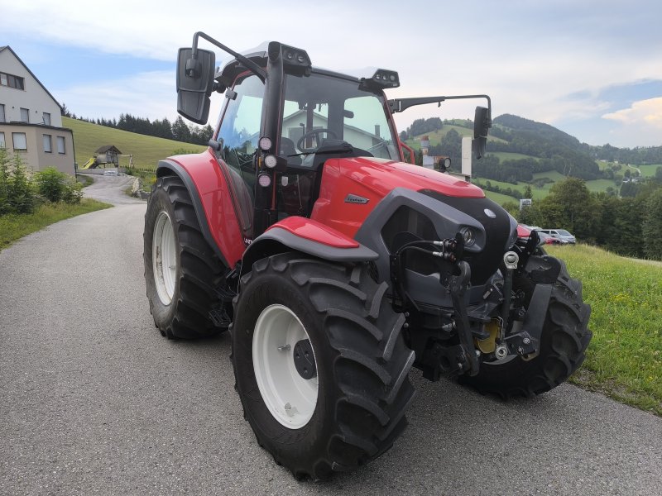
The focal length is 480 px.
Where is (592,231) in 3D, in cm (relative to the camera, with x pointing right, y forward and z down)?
(3284, 6069, -213)

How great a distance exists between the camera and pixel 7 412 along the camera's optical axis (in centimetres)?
300

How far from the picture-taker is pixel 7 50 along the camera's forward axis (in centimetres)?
3866

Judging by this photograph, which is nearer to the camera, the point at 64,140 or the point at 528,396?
the point at 528,396

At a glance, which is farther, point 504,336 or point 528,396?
point 528,396

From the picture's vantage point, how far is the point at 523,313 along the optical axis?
9.73ft

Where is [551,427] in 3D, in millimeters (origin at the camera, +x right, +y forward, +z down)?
(1388, 3047, 1133)

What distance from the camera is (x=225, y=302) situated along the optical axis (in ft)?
12.5

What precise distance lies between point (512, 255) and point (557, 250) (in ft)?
40.4

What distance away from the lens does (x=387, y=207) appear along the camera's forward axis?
273 cm

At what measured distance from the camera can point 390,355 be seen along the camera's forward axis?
2182 millimetres

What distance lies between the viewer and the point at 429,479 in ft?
8.18

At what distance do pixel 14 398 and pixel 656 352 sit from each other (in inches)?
195

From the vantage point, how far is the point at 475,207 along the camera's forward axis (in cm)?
270

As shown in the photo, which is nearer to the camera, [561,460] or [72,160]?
[561,460]

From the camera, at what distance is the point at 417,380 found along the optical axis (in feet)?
12.2

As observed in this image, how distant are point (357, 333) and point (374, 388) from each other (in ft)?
0.84

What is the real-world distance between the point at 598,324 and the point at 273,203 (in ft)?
12.0

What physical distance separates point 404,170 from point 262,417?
1679 mm

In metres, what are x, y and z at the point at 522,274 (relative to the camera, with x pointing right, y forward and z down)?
(1.20, 3.03, 0.16)

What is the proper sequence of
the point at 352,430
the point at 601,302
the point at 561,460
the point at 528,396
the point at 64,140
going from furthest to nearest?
the point at 64,140, the point at 601,302, the point at 528,396, the point at 561,460, the point at 352,430

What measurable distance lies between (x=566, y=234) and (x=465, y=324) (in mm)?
47801

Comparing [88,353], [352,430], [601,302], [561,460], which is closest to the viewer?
[352,430]
